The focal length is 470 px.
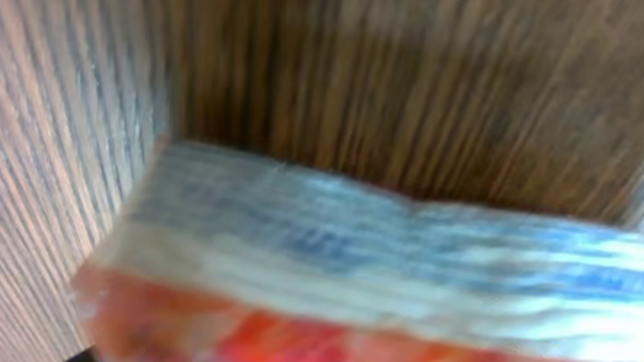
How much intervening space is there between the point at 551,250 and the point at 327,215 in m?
0.033

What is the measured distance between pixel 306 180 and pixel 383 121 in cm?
1.4

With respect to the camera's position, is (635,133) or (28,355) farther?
(28,355)

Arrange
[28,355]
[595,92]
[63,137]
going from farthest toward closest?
[28,355]
[63,137]
[595,92]

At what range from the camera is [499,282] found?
0.061m

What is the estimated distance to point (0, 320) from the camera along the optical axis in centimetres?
13.9

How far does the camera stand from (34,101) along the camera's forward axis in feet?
0.260

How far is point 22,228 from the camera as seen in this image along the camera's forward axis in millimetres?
105

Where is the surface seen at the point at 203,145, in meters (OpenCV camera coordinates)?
(-0.018, -0.006, 0.077)

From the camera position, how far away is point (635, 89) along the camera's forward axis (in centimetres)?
5.6

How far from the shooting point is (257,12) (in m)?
0.061

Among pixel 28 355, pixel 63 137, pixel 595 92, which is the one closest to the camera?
pixel 595 92

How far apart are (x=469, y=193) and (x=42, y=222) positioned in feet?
0.280

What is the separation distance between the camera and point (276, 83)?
6.7 cm

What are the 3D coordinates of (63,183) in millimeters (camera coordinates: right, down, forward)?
(-47, 0, 92)

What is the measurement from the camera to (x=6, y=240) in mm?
110

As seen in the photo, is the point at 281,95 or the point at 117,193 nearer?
the point at 281,95

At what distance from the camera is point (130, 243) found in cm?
6.4

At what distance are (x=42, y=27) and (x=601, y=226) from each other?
0.089m

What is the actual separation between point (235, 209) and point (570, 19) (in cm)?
4.9

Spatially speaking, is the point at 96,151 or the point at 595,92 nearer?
the point at 595,92

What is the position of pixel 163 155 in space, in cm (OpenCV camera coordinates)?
(-2.4, -0.4, 7.6)

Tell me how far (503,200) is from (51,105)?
0.074 meters
